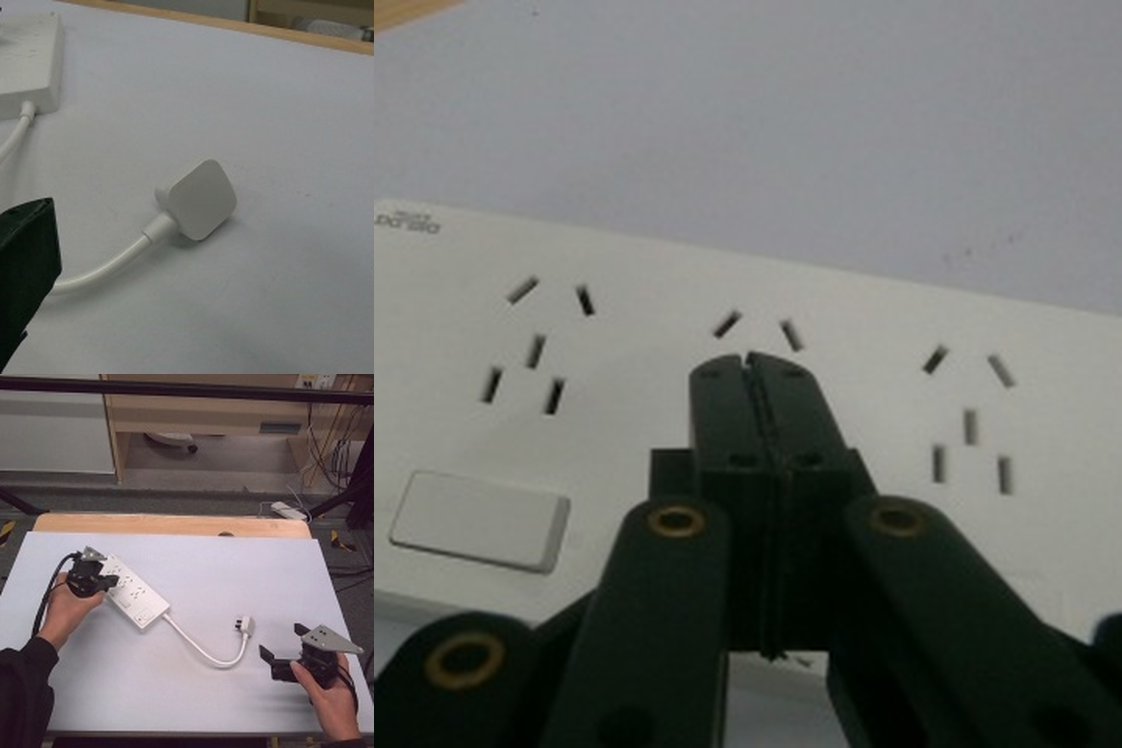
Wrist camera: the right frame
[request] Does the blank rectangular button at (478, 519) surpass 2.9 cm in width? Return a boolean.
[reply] False
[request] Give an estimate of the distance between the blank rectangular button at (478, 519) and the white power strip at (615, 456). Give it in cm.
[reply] Around 2.7 cm.
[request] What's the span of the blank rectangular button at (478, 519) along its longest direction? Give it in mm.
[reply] 29 mm.
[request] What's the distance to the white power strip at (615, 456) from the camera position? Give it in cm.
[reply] Roughly 12.7 cm.
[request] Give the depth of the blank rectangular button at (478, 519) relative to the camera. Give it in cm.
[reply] It's about 12.0 cm away.
